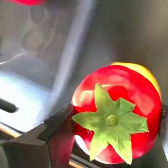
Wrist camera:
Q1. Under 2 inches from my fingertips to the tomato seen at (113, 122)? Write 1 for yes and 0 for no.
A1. 1

